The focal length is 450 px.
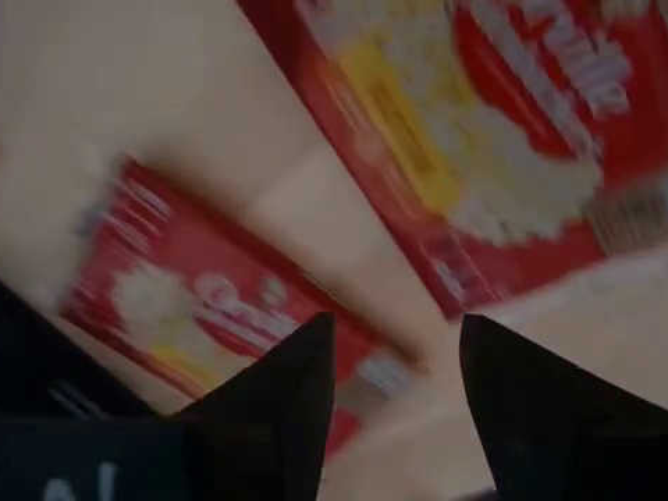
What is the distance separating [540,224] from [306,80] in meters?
0.098

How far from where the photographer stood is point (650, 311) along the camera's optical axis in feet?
0.594

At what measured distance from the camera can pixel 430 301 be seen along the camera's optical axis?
0.200m

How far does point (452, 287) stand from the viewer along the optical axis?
0.181 metres

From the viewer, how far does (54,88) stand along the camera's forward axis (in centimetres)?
18.8

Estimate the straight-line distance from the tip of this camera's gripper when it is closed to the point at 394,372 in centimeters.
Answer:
12.3

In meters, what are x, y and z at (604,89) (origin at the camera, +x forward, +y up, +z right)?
(0.134, 0.050, 0.084)

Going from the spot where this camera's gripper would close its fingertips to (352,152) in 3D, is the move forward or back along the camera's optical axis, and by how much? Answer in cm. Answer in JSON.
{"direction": "forward", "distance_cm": 5.4}

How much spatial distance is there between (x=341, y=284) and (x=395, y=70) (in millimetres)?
97

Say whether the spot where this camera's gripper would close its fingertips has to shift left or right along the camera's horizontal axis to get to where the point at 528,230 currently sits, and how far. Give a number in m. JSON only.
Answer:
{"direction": "right", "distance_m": 0.055}

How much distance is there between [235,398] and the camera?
6.4cm

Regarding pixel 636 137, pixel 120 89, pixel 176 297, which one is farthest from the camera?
pixel 176 297

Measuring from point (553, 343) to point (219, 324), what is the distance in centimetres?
15.7

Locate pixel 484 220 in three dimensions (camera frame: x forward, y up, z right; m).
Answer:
(0.165, 0.011, 0.056)

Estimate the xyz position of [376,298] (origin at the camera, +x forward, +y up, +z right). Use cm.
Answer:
(20.6, -2.2, 2.0)

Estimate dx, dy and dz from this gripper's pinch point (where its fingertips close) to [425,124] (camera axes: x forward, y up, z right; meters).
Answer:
(0.043, 0.063, 0.014)

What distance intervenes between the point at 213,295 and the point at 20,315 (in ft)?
0.374

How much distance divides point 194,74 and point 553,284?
0.161m

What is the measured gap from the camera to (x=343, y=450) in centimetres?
25.8

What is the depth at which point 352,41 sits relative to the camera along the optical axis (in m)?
0.145

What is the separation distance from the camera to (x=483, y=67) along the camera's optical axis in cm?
14.0

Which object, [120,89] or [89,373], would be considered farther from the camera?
[89,373]

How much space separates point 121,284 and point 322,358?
17.4 cm

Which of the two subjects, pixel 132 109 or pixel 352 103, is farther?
pixel 132 109

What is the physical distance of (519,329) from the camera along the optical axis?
0.198 metres

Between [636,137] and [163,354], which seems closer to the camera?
[636,137]

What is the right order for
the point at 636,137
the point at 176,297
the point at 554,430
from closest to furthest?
the point at 554,430, the point at 636,137, the point at 176,297
